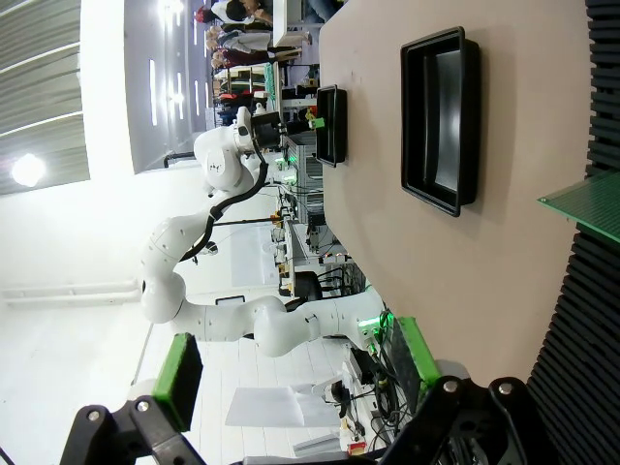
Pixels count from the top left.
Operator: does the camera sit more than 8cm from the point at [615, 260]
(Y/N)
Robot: Y
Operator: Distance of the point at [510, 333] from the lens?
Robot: 29.4cm
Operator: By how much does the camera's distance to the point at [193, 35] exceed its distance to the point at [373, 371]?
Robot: 541.0cm
